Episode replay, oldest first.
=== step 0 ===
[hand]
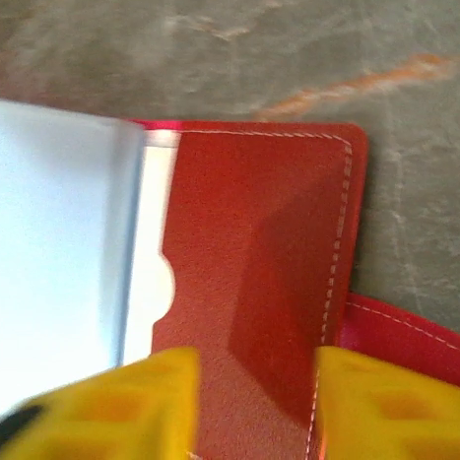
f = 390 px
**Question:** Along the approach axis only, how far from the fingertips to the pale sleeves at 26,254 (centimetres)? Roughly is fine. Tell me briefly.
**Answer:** Roughly 3 cm.

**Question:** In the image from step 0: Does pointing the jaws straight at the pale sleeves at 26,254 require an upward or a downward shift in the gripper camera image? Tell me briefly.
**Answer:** It has to go up to point at the pale sleeves at 26,254.

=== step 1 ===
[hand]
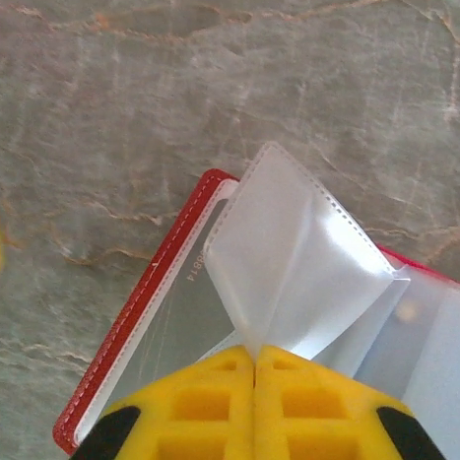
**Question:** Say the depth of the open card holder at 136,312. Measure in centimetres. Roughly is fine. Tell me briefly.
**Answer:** The depth is 13 cm.

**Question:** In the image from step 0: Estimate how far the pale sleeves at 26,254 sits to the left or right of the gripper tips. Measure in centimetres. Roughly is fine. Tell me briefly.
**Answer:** 7 cm to the left to line up with the pale sleeves at 26,254.

